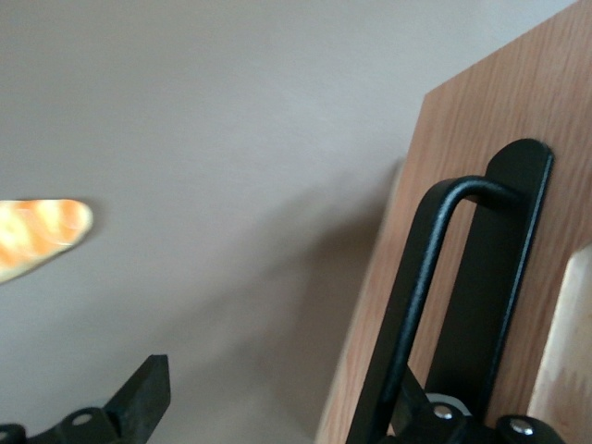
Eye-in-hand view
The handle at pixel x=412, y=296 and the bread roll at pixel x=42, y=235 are 313 millimeters apart.
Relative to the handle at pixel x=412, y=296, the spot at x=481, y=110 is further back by 70 millimeters.
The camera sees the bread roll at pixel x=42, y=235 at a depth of 301 millimeters.
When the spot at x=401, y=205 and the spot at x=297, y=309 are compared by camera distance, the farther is the spot at x=297, y=309.
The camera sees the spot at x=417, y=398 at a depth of 112 millimeters.
